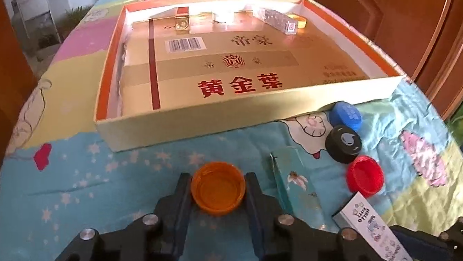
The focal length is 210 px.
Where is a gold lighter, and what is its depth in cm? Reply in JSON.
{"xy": [183, 21], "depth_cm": 23.3}
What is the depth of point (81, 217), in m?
0.10
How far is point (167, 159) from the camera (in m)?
0.14
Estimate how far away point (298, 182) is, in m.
0.12
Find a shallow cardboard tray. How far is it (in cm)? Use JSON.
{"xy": [187, 121], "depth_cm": 13.3}
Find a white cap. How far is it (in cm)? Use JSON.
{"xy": [223, 16], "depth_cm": 26.4}
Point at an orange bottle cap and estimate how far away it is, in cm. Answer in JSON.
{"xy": [218, 189], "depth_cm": 11.7}
